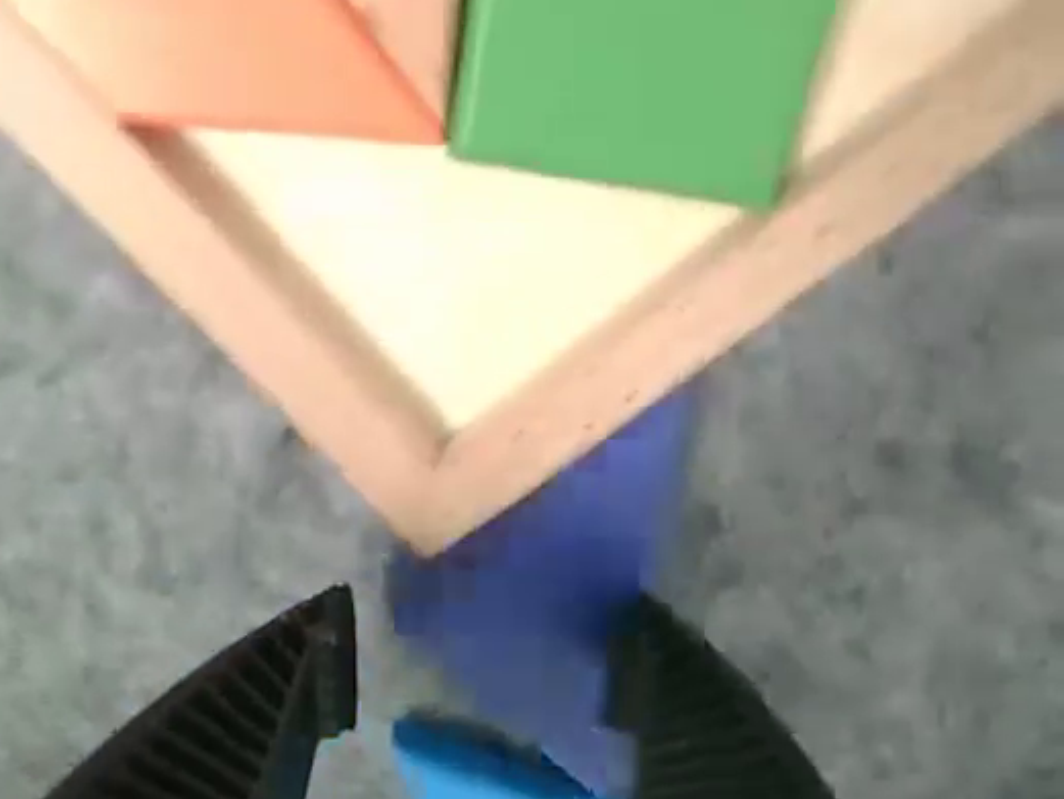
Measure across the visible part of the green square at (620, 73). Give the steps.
Real size ≈ 3.7 cm
Endpoints: (456, 53), (807, 97)
Apparent size = √((807 − 456)² + (97 − 53)²) = 354 px
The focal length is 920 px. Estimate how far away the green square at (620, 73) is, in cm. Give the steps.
Distance = focal length × real size / apparent size = 920 × 3.7 / 354 = 9.6 cm
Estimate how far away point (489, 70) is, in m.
0.10
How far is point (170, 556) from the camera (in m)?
0.13
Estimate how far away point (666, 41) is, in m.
0.09
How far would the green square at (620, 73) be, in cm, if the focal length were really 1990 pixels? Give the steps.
Distance = focal length × real size / apparent size = 1990 × 3.7 / 354 = 20.8 cm
